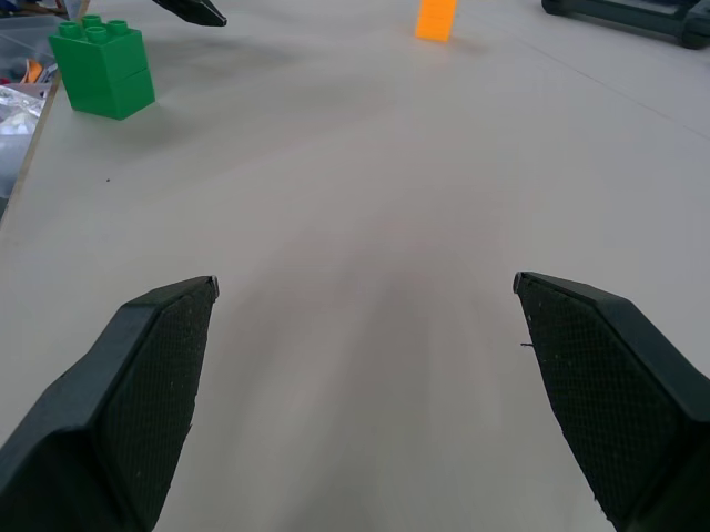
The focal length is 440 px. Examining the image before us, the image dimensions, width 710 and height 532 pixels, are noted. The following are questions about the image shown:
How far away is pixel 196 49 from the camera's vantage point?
12.35 inches

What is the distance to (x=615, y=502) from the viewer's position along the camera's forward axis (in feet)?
0.217

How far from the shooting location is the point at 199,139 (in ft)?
0.733

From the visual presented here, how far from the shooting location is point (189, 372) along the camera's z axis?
8.2 cm

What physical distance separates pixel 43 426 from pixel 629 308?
8.8 cm

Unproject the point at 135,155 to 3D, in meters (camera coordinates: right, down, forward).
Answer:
(-0.100, -0.051, 0.206)

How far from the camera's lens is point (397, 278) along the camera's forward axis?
0.158m

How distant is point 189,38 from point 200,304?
0.309 metres

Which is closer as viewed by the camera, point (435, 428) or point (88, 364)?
point (88, 364)

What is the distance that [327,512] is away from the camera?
99 millimetres

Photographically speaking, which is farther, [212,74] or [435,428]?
[212,74]

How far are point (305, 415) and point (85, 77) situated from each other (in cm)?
21.1

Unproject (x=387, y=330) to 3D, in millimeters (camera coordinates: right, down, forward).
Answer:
(13, 22, 141)

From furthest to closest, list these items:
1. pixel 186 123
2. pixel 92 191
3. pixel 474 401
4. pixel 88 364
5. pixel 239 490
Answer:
pixel 186 123 → pixel 92 191 → pixel 474 401 → pixel 239 490 → pixel 88 364

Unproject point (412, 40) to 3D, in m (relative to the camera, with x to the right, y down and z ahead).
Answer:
(0.057, -0.199, 0.390)

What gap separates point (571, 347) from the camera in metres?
0.079

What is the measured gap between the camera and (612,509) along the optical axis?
6.7 cm

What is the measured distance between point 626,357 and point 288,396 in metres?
0.083

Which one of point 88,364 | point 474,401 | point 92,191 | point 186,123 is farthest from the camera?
point 186,123

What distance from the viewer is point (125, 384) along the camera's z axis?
6.0 centimetres

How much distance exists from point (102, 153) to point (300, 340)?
0.145m

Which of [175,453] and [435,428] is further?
[435,428]
